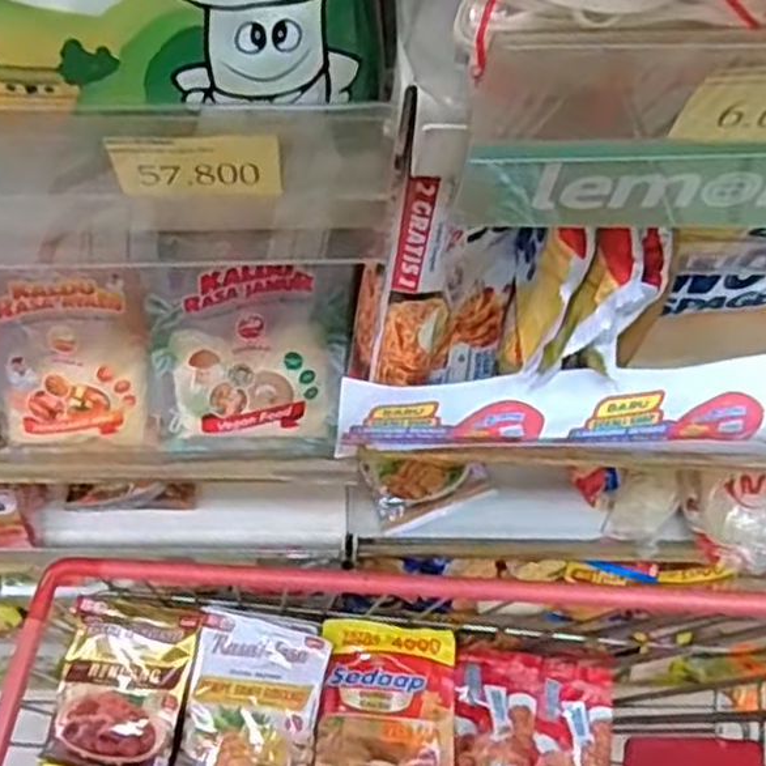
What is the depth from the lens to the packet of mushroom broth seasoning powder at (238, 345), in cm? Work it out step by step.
Edge pixels: (149, 356), (347, 356)
True span across the view ≈ 10.8 cm
Apparent span = 347 − 149 = 198 px
Focal length ≈ 850 px
Depth = focal length × true span ÷ apparent span = 850 × 10.8 ÷ 198 = 46.4 cm
